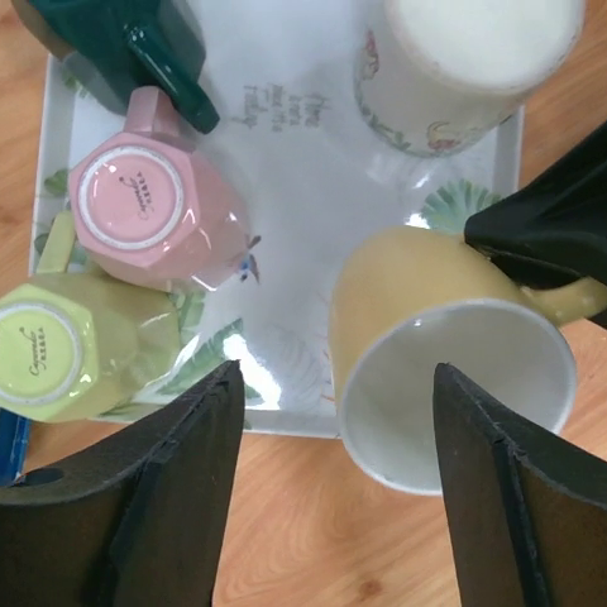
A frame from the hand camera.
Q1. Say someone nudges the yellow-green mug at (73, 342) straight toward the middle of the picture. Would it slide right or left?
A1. Right

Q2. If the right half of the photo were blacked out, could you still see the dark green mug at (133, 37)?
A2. Yes

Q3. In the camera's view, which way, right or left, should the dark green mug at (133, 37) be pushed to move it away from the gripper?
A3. Left

